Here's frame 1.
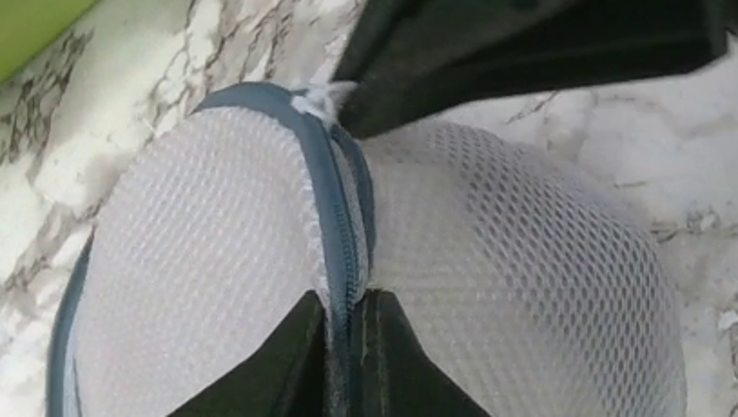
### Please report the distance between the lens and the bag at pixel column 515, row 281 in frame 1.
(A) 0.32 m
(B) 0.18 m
B

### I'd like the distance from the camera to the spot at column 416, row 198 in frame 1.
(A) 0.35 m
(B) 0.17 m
B

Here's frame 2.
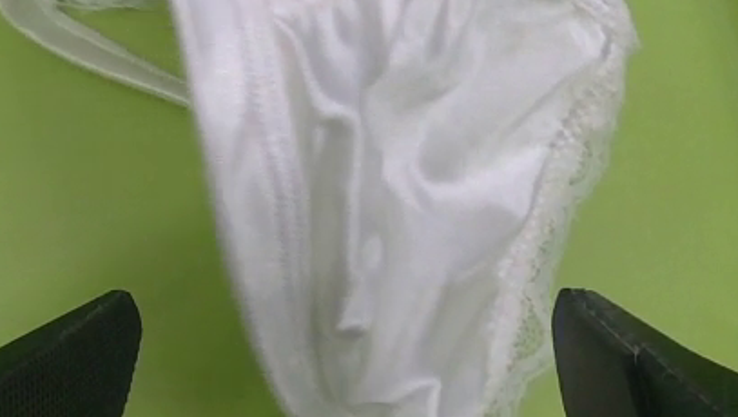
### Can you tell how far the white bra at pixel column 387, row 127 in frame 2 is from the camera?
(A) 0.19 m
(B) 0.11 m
A

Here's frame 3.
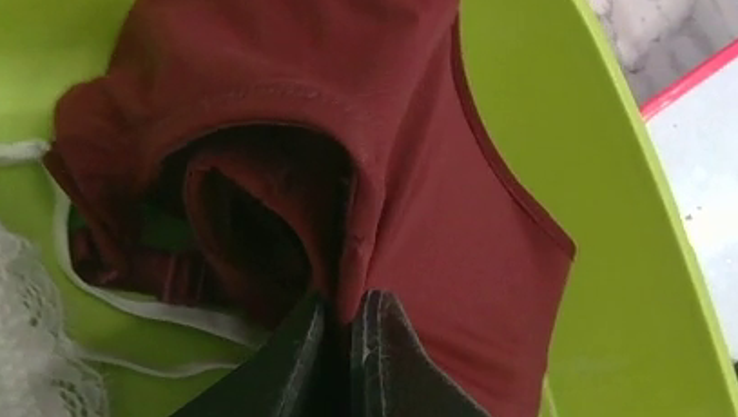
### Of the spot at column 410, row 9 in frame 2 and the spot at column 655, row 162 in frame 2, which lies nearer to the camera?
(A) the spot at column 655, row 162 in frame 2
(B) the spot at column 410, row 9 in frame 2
B

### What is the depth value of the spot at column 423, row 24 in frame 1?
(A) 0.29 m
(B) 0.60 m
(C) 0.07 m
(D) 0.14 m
D

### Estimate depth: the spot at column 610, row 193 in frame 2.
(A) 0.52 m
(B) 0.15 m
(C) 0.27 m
C

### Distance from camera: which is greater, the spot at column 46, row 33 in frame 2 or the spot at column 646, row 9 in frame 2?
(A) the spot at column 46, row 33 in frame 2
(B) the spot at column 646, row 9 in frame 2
B

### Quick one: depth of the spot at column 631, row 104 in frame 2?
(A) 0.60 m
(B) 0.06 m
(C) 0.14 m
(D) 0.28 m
D

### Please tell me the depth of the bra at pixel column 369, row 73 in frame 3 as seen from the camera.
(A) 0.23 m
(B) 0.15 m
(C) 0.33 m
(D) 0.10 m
B

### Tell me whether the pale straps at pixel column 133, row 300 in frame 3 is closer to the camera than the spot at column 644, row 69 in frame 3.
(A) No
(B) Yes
B

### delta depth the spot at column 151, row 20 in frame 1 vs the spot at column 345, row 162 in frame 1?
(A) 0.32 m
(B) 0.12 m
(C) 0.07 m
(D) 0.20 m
D

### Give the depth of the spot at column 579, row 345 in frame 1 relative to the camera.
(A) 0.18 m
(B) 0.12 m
A

